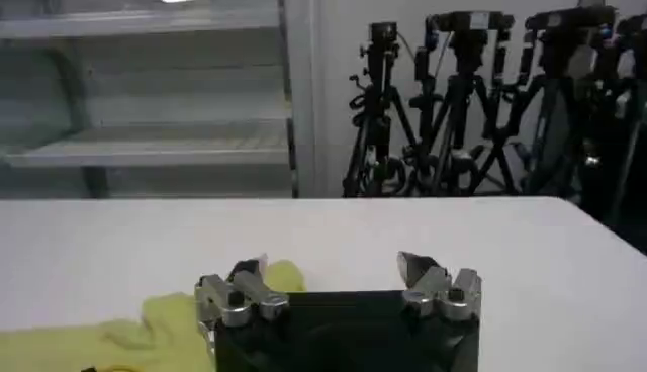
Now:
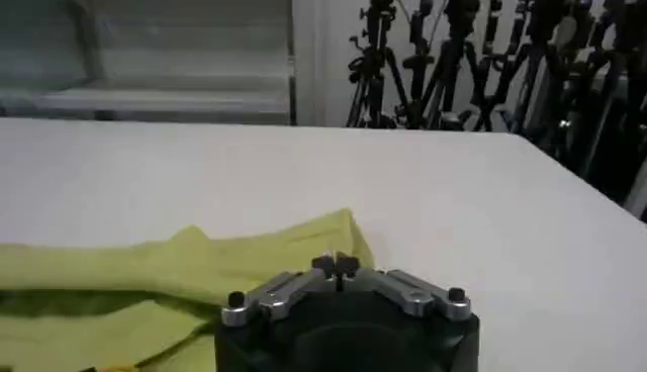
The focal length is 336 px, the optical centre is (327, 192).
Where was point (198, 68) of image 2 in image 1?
[190, 112]
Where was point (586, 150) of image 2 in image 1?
[615, 186]
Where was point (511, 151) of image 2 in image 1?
[564, 226]
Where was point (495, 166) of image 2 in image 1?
[554, 255]
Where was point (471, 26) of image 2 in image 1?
[479, 60]
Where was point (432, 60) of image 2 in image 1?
[439, 97]
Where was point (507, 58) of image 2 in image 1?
[518, 88]
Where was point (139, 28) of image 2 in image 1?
[127, 75]
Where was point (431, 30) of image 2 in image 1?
[436, 66]
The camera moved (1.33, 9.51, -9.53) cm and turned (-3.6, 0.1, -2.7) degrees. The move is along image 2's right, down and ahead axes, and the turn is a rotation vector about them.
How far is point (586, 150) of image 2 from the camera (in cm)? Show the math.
Same point in image 1: (615, 186)
Lens distortion: small
Without the rotation = (615, 186) rotated by (3.6, -0.1, 2.7) degrees = (615, 178)
Disparity in x = 615 - 586 = 29 px
Pixels from centre = 615 - 327 = 288 px
Depth = (focal length · move right - pixels from centre · move ahead) / disparity = (336 · 1.33 - 288 · (-9.53)) / 29 = (446.88 - (-2744.64)) / 29 = 3191.52 / 29 = 110.1 cm
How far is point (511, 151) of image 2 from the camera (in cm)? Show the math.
Same point in image 1: (564, 226)
Lens distortion: small
Without the rotation = (564, 226) rotated by (3.6, -0.1, 2.7) degrees = (560, 216)
Disparity in y = 216 - 151 = 65 px
Pixels from centre = 216 - 192 = 24 px
Depth = (focal length · move down - pixels from centre · move ahead) / disparity = (336 · 9.51 - 24 · (-9.53)) / 65 = (3195.36 - (-228.72)) / 65 = 3424.08 / 65 = 52.7 cm
